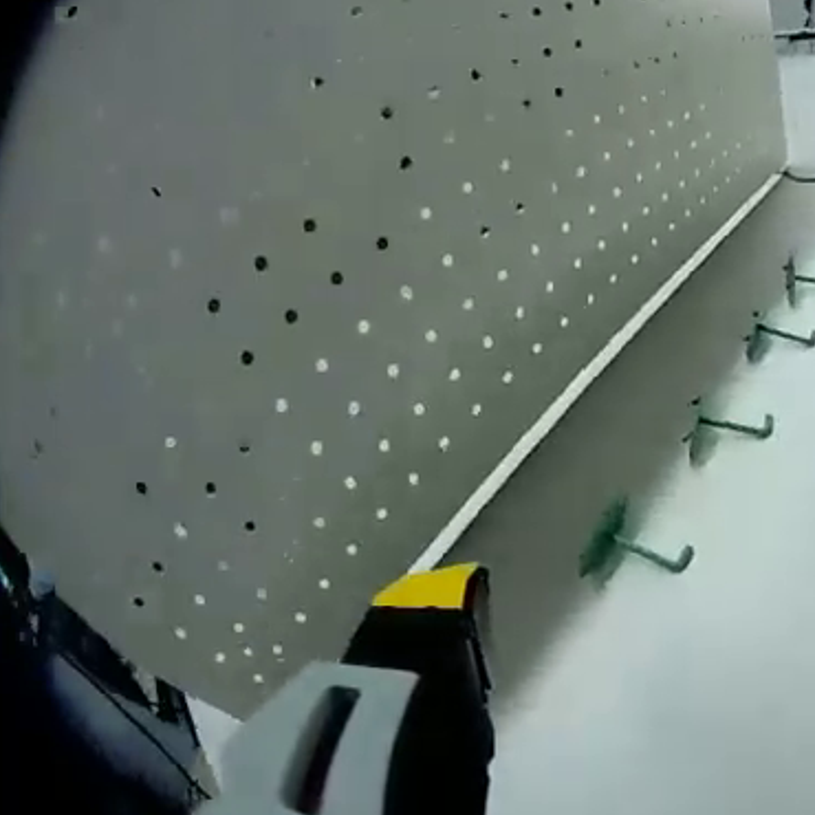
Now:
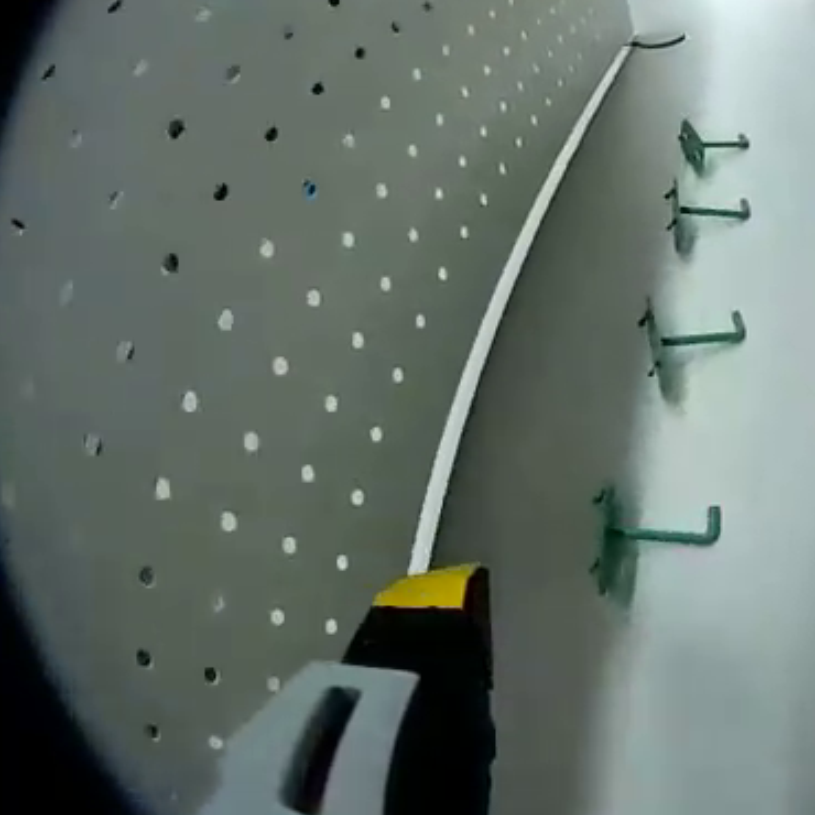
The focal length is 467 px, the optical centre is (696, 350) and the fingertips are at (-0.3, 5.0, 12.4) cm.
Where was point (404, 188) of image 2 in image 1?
[520, 274]
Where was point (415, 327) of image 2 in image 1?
[502, 380]
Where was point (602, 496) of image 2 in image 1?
[612, 511]
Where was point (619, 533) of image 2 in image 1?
[613, 539]
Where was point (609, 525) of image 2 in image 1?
[607, 531]
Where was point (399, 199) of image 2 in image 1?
[515, 282]
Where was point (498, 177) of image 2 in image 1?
[609, 283]
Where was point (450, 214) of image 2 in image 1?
[556, 305]
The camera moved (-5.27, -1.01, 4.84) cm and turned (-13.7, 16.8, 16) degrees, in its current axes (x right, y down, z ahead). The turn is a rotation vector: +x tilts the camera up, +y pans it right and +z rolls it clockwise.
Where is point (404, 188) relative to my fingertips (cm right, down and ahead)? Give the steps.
Same point in image 1: (520, 274)
Lens distortion: too large to triangulate
Estimated depth ≈ 15.4 cm
Right of the camera ≈ -11.8 cm
Down from the camera ≈ -6.6 cm
From the fingertips = (right, down, depth) − fingertips = (-11.8, -6.6, 15.4) − (-0.3, 5.0, 12.4) = (-11.5, -11.6, 3.0) cm
Would the fingertips close on that exact spot? no
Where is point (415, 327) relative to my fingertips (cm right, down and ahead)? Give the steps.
Same point in image 1: (502, 380)
Lens distortion: too large to triangulate
Estimated depth ≈ 17.0 cm
Right of the camera ≈ -11.8 cm
Down from the camera ≈ -1.0 cm
From the fingertips = (right, down, depth) − fingertips = (-11.8, -1.0, 17.0) − (-0.3, 5.0, 12.4) = (-11.5, -6.0, 4.6) cm
Would the fingertips close on that exact spot? no
